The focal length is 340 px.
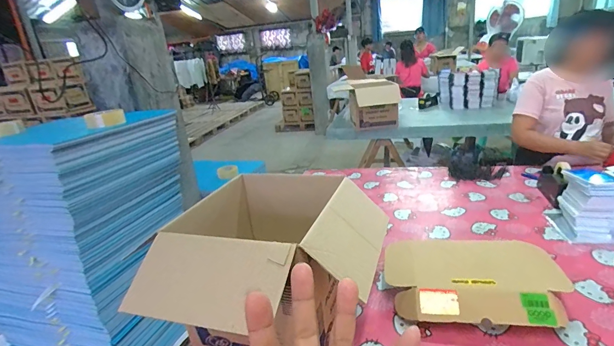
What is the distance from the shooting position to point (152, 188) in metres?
1.612

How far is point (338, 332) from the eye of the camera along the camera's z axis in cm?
22.7

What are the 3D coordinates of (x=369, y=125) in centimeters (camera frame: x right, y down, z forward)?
(45.9, -34.2, 246.1)

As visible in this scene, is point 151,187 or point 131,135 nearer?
point 131,135

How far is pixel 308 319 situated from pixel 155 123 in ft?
4.956

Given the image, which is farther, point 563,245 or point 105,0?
point 105,0

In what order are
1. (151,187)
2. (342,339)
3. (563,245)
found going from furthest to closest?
(151,187), (563,245), (342,339)

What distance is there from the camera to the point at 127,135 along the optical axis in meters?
1.436

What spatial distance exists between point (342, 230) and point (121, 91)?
1.642 meters

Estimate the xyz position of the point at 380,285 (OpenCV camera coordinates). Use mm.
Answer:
(191, 288, 868)

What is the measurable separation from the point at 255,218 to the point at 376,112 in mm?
1747

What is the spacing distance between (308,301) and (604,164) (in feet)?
5.353

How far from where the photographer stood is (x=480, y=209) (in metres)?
1.183

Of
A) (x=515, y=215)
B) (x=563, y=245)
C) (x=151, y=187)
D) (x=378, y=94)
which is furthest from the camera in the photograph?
(x=378, y=94)

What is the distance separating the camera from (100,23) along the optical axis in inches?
60.84

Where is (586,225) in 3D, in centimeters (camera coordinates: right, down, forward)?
(82.3, 15.3, 96.9)

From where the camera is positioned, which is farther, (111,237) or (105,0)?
(105,0)

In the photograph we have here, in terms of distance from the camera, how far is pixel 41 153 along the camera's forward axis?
1146 mm

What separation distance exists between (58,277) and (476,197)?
166.6cm

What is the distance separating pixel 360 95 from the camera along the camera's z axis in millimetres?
2361

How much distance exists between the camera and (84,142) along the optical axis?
125.3 centimetres

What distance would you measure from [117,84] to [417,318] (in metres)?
1.768

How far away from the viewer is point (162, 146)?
5.341ft
